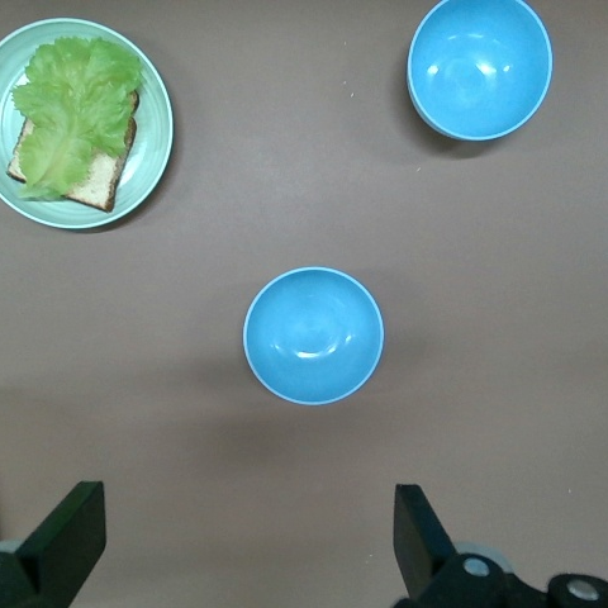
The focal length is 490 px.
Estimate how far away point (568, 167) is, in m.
0.51
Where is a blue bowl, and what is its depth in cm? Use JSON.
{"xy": [313, 323], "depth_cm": 51.2}
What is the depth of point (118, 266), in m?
0.51
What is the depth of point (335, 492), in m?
0.55
